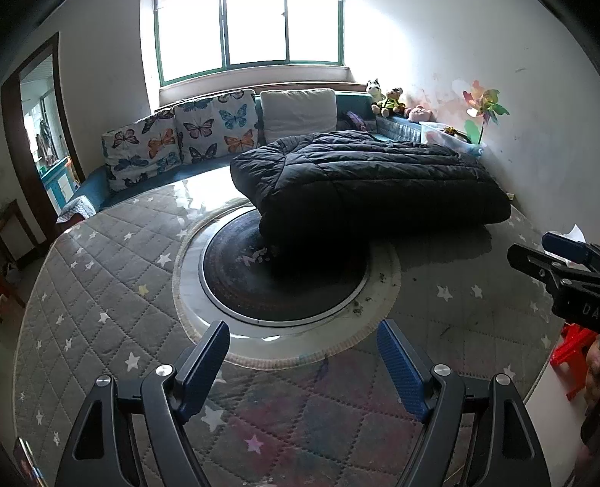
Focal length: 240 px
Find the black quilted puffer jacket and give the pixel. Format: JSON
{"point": [378, 185]}
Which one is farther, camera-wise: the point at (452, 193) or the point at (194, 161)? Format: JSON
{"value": "point at (194, 161)"}
